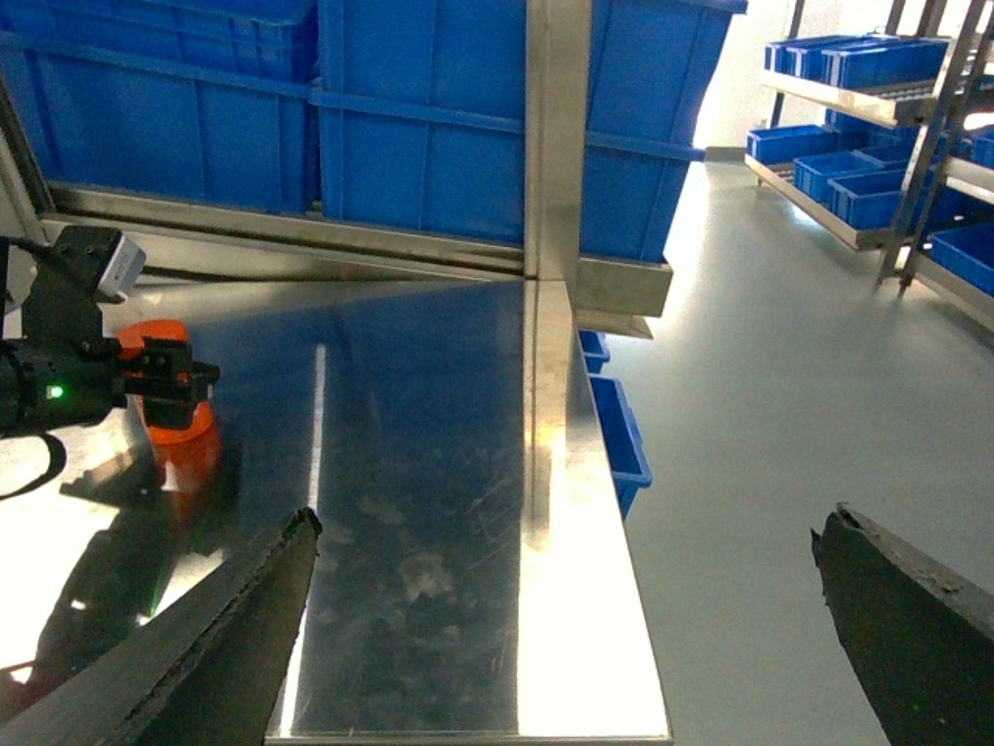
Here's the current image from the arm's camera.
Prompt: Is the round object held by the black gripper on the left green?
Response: No, the object at the black gripper is orange-red.

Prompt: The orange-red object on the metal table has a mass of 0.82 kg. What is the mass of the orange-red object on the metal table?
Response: The orange-red object has a mass of 0.82 kg.

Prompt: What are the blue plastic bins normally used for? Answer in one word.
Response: Storage

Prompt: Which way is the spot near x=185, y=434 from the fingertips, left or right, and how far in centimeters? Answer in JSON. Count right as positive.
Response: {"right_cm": -25.8}

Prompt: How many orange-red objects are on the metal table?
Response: Just one

